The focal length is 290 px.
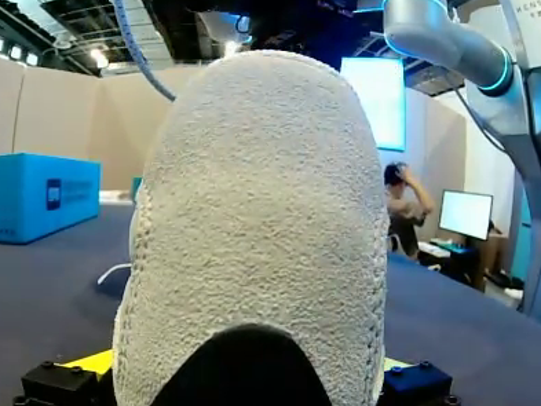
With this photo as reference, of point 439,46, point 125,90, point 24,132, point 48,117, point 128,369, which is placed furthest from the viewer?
point 125,90

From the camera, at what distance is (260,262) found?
0.060m

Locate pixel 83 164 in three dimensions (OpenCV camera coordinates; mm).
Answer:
(-408, -98, 545)

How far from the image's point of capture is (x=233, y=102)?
69 mm

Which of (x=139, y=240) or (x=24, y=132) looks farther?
(x=24, y=132)

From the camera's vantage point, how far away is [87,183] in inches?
22.85

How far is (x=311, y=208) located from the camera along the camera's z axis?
0.064 meters

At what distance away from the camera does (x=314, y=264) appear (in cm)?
6.1

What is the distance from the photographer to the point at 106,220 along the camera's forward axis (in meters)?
0.584

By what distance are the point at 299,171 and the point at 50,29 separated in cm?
619.2

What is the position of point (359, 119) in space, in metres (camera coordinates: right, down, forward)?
(0.025, -0.024, 0.077)

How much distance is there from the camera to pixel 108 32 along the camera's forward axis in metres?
4.257

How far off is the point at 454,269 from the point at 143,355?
7.914ft

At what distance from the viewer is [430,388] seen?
6.3cm

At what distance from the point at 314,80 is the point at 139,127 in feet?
8.861

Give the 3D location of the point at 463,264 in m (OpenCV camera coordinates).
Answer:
(1.568, 0.435, 1.936)

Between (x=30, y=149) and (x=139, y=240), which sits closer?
(x=139, y=240)

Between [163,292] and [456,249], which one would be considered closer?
[163,292]

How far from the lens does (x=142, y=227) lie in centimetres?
6.5

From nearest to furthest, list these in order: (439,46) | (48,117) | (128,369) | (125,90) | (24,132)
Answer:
(128,369), (439,46), (24,132), (48,117), (125,90)

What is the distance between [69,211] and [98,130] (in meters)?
2.279

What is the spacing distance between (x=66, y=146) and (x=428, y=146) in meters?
3.309

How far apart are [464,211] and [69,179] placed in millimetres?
2699
